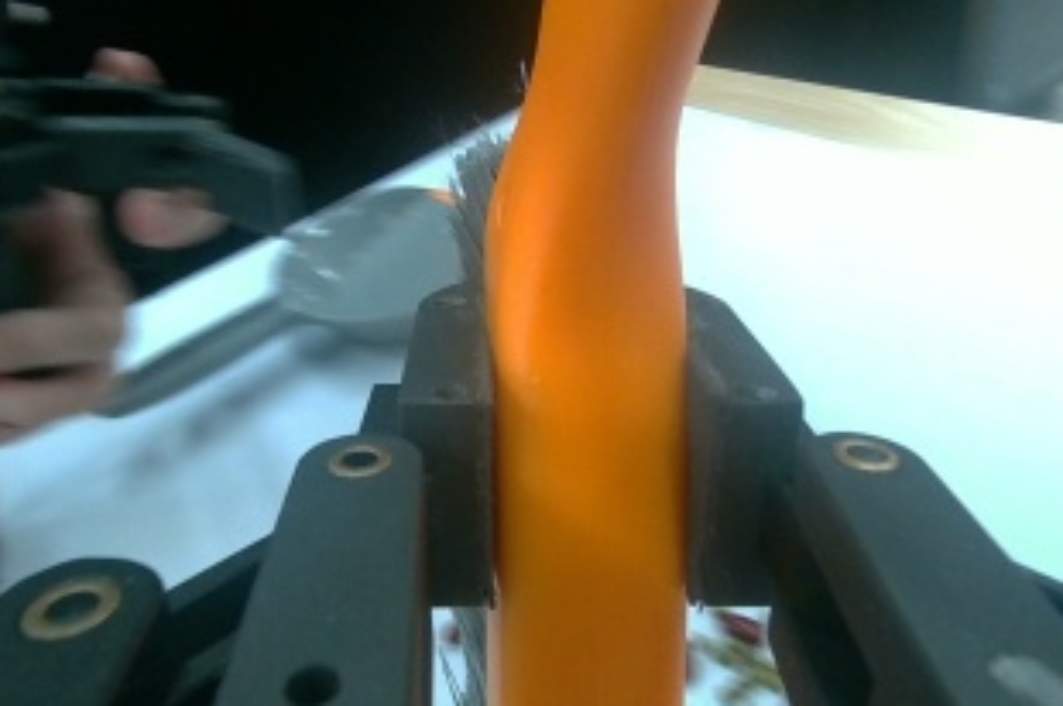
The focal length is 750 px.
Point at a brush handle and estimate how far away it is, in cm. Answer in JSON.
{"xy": [594, 368], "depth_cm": 7.9}
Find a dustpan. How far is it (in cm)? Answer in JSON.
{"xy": [354, 275], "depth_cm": 45.2}
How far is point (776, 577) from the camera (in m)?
0.078
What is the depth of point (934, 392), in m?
0.275
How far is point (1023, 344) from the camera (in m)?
0.282
